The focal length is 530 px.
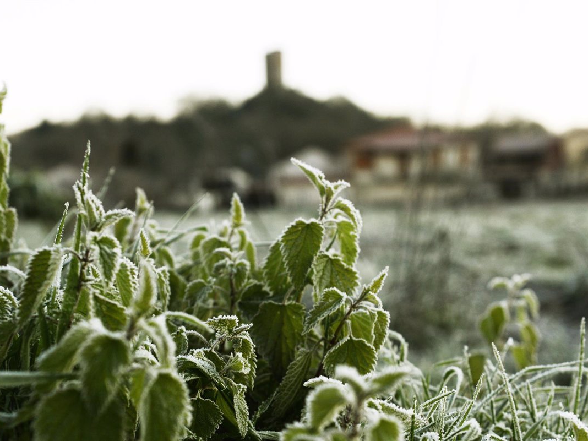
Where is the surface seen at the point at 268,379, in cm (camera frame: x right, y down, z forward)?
(-3, 19, 64)

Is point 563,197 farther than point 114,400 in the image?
Yes

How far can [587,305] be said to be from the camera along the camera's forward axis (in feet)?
8.99

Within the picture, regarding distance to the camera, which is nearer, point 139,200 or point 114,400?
point 114,400

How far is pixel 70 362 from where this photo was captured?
1.15 feet

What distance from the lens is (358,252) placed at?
60 centimetres

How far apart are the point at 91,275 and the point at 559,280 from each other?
3.30 metres

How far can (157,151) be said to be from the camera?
35.7 feet

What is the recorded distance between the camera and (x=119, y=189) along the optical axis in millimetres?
7229

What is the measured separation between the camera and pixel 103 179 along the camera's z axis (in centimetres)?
682

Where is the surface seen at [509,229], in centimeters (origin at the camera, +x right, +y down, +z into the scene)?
(226, 10, 553)

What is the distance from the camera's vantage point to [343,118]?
59.9ft

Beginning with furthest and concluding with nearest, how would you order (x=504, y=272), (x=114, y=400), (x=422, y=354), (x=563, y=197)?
(x=563, y=197) > (x=504, y=272) > (x=422, y=354) > (x=114, y=400)

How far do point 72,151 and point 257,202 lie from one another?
370 centimetres

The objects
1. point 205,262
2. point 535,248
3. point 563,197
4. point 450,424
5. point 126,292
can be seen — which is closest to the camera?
point 126,292

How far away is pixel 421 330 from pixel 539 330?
558mm

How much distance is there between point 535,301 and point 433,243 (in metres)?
1.07

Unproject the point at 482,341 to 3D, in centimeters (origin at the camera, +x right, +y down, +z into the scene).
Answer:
(79, 51, 222)

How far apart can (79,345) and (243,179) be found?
12.0m

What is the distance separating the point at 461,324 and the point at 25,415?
230 centimetres

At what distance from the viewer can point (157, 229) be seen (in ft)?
2.64

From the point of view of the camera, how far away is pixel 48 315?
474 millimetres

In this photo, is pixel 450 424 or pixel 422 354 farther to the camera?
pixel 422 354
